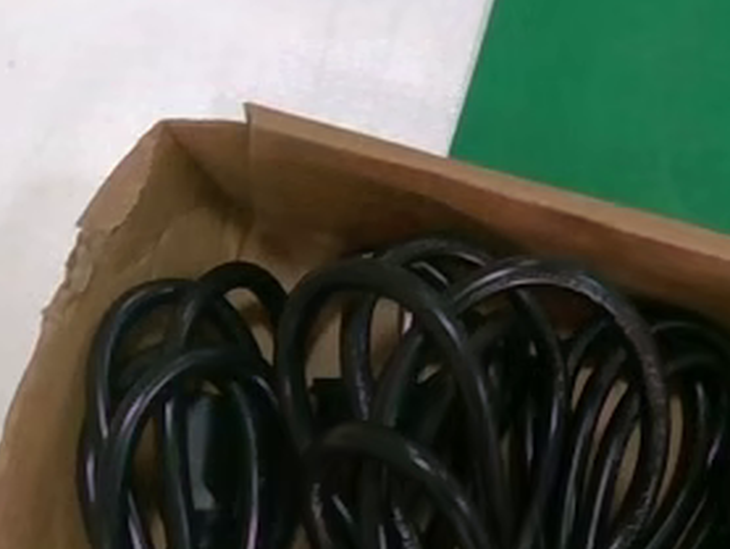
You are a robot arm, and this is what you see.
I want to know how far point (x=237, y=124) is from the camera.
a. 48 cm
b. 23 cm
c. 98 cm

b.

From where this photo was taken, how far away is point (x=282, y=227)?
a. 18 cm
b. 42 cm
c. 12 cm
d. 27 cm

d.

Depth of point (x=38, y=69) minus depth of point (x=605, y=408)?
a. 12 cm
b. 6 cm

b.

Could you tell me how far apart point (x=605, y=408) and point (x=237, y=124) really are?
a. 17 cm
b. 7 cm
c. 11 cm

c.

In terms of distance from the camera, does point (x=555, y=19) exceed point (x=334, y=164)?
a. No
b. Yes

b.

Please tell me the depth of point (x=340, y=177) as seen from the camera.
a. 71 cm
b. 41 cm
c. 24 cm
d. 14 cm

c.

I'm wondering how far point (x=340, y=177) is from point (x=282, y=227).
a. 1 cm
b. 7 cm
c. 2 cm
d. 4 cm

d.

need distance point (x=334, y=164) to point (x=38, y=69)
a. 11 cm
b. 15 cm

a.

